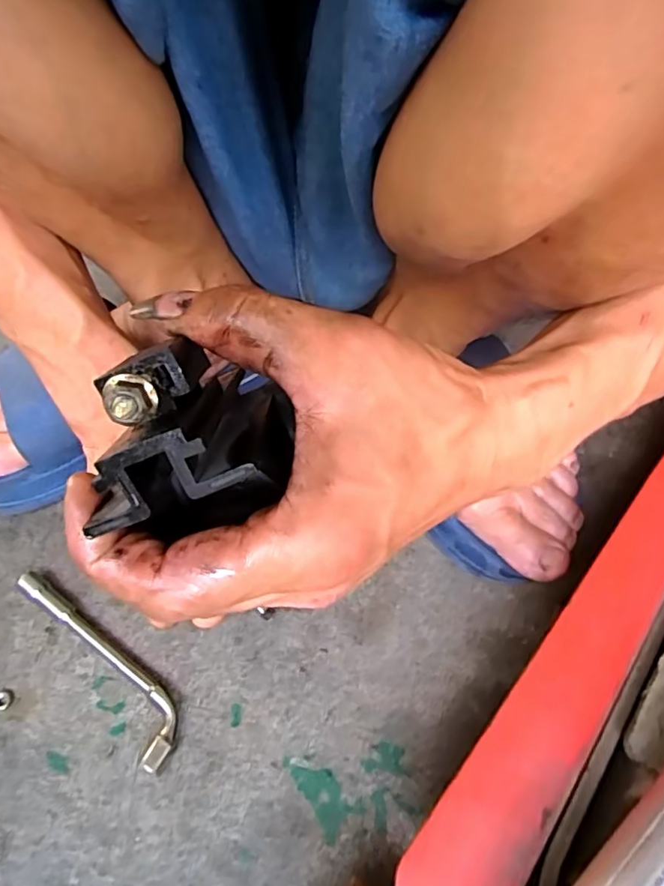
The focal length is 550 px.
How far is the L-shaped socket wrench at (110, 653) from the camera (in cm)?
33.0
